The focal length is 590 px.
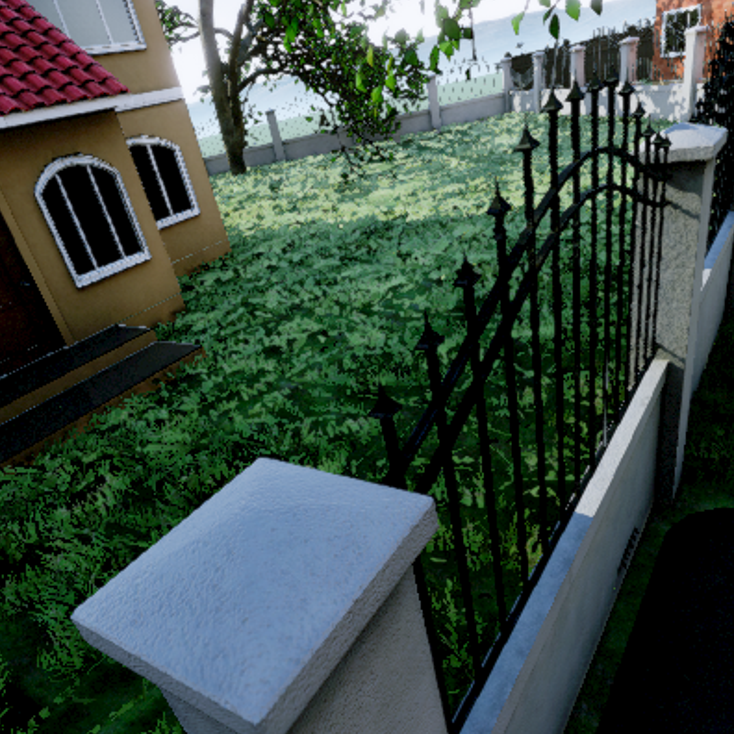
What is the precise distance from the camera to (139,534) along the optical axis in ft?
16.6

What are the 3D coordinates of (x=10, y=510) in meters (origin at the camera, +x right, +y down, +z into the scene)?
(-3.38, 1.38, 5.56)

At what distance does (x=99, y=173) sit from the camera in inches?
366

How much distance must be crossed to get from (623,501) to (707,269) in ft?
9.33

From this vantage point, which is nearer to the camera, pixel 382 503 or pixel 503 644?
pixel 382 503

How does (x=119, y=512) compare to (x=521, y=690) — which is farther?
(x=119, y=512)

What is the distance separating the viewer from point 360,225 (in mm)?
14107

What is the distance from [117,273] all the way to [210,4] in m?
21.1

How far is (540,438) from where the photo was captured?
2170 mm

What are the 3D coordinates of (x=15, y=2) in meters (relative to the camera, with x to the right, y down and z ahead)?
(-5.07, -5.18, 9.46)

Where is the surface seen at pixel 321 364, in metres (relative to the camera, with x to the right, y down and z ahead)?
(-0.58, 0.00, 7.75)

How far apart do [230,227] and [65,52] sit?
8.16 meters

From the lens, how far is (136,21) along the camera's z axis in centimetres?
1195

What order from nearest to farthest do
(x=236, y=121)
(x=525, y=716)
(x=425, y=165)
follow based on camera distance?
(x=525, y=716)
(x=425, y=165)
(x=236, y=121)

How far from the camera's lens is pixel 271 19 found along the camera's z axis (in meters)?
5.23

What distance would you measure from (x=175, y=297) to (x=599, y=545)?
8.94m

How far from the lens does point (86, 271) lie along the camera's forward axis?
9.19 m

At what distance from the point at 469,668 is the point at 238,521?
2.66m

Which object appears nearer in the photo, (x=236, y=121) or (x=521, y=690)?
(x=521, y=690)

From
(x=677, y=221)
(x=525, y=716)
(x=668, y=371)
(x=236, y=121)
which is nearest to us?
(x=525, y=716)

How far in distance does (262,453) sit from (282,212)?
44.1 feet

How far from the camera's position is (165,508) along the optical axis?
4.84 meters

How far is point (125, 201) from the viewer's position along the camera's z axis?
9612 millimetres
